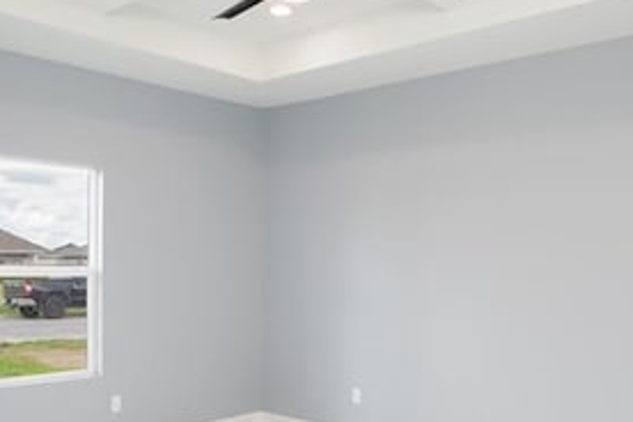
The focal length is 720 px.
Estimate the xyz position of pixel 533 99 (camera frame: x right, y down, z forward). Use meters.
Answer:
(1.42, -0.72, 4.81)

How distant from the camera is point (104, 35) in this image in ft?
14.8

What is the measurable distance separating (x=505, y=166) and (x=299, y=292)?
2.07 m

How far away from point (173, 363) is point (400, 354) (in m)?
1.76

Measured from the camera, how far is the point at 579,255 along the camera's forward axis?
4.55 metres

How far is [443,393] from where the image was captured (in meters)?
5.07

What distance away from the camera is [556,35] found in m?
4.41

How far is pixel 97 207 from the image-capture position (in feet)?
17.2

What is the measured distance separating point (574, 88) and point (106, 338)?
11.9 ft

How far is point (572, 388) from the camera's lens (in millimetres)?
4499

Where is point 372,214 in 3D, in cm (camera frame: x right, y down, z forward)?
(44, 4, 563)

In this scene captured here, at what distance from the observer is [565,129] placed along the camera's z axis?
15.3 feet

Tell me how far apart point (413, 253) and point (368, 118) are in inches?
45.1

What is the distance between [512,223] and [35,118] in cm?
327

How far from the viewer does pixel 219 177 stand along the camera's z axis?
19.7ft

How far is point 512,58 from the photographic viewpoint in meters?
4.90

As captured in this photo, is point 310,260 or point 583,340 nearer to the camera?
point 583,340

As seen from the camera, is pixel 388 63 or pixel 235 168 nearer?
pixel 388 63

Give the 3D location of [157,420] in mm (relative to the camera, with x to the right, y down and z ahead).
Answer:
(-1220, 1613, 5418)

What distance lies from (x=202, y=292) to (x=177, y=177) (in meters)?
0.95
